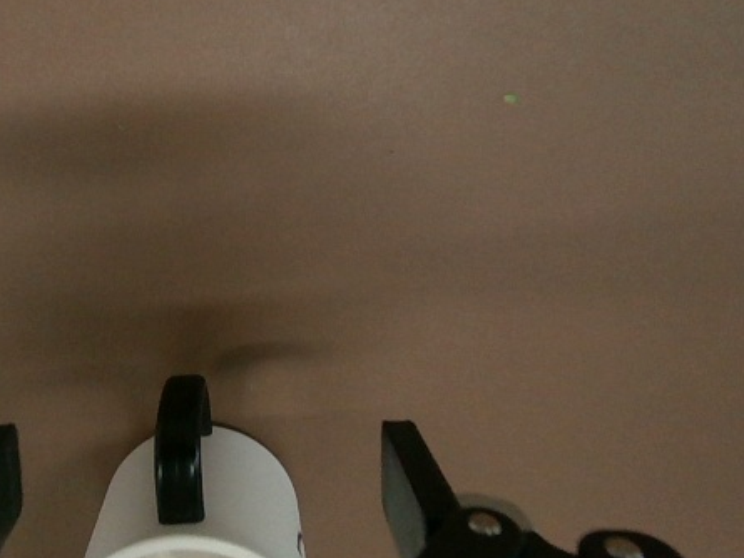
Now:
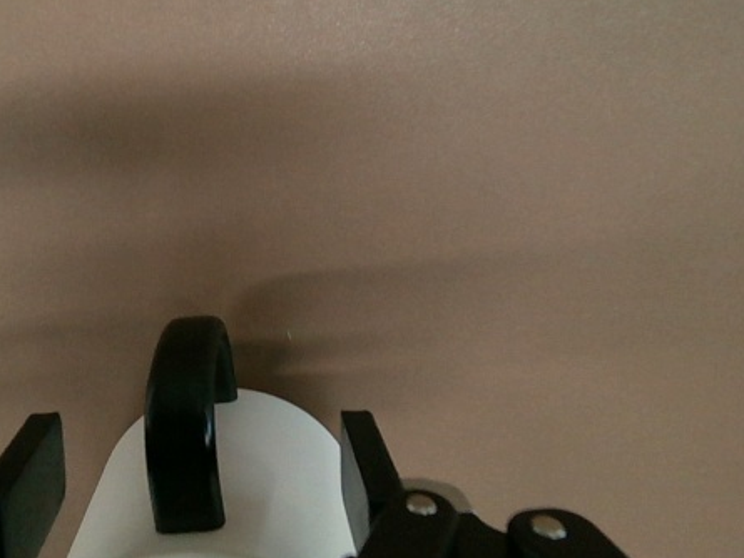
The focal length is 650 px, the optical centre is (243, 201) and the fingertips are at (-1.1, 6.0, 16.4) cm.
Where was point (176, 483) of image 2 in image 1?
[175, 489]
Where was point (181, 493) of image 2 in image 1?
[178, 496]
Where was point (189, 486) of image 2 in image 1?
[183, 491]
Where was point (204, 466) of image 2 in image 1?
[194, 478]
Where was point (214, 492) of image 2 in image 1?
[199, 496]
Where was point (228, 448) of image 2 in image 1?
[208, 465]
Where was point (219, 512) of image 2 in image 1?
[201, 510]
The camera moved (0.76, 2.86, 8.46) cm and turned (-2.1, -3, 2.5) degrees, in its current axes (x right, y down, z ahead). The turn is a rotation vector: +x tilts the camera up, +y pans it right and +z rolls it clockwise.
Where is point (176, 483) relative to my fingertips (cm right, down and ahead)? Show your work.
Same point in image 1: (175, 489)
Lens distortion: small
Corrected for the turn = (175, 489) rotated by (2.1, 3, -2.5) degrees = (222, 462)
Parallax in x = 222 - 176 = 46 px
Pixels from centre = 222 - 243 = -21 px
Depth = (focal length * move right - pixels from centre * move ahead) / parallax = (650 * 0.76 - (-21) * 8.46) / 46 = (494 - (-177.66)) / 46 = 671.66 / 46 = 14.6 cm
Right of the camera = (x - centre x) * depth / focal length = (176 - 243) * 14.6 / 650 = -1.5 cm
Down from the camera = (y - centre y) * depth / focal length = (483 - 201) * 14.6 / 650 = 6.3 cm
Offset = (right, down, depth) - fingertips = (-1.5, 6.3, 14.6) - (-1.1, 6.0, 16.4) = (-0.4, 0.3, -1.8) cm
Between the fingers? yes
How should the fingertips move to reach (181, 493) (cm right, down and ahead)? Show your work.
Same point in image 1: (178, 496)
Lens distortion: small
Corrected for the turn = (178, 496) rotated by (2.1, 3, -2.5) degrees = (225, 469)
Parallax in x = 225 - 181 = 44 px
Pixels from centre = 225 - 243 = -18 px
Depth = (focal length * move right - pixels from centre * move ahead) / parallax = (650 * 0.76 - (-18) * 8.46) / 44 = (494 - (-152.28)) / 44 = 646.28 / 44 = 14.7 cm
Right of the camera = (x - centre x) * depth / focal length = (181 - 243) * 14.7 / 650 = -1.4 cm
Down from the camera = (y - centre y) * depth / focal length = (493 - 201) * 14.7 / 650 = 6.6 cm
Offset = (right, down, depth) - fingertips = (-1.4, 6.6, 14.7) - (-1.1, 6.0, 16.4) = (-0.3, 0.6, -1.7) cm
Between the fingers? yes
